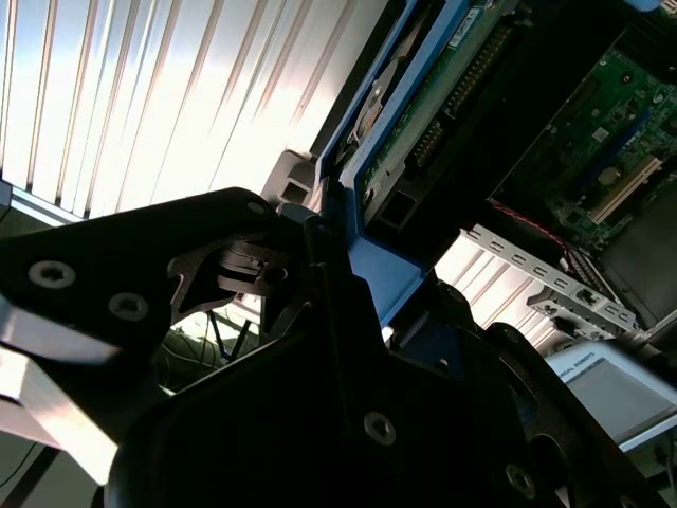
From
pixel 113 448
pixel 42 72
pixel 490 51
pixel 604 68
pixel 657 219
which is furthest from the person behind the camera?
pixel 42 72

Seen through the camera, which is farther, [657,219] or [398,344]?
[657,219]

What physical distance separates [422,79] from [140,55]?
42.8 centimetres

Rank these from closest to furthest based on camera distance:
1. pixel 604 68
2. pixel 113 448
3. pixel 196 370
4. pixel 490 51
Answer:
pixel 113 448, pixel 490 51, pixel 604 68, pixel 196 370

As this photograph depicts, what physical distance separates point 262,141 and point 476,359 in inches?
17.30

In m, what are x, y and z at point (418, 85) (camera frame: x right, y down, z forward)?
(0.028, -0.057, 0.142)

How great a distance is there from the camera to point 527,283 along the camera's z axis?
55.1 centimetres

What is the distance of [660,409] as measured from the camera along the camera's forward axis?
1.964ft

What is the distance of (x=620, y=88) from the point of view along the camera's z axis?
40.3 cm

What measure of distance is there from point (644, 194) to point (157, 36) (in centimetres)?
55.1

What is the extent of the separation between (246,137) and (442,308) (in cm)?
42.3

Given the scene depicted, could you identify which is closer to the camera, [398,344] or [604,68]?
[398,344]

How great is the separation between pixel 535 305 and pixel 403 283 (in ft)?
1.10

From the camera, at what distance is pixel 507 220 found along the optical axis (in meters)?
0.34

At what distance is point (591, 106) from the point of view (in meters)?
0.41

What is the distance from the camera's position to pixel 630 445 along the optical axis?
66.5cm

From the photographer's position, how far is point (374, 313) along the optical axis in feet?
0.31

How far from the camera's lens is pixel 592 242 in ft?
1.60

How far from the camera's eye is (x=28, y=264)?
6.9cm

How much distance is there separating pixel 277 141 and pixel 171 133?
0.13 m

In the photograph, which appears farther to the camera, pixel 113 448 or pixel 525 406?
pixel 525 406

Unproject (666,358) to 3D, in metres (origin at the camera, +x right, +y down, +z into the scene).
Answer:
(0.457, 0.148, 0.574)

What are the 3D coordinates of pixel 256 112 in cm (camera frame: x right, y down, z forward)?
(-9.2, -15.8, 47.4)
